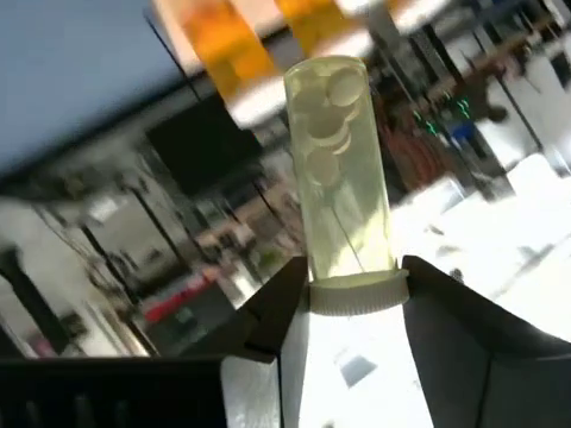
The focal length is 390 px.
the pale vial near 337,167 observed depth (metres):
0.094
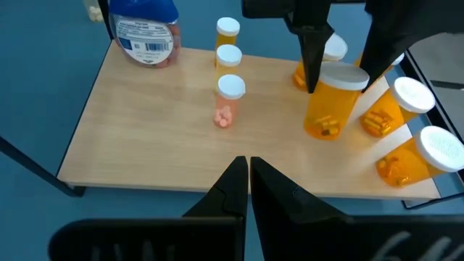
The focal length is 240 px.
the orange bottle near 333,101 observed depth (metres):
0.209
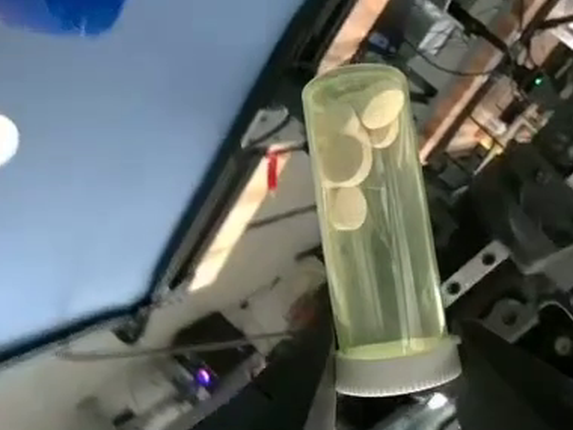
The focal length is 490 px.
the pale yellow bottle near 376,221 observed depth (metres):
0.096
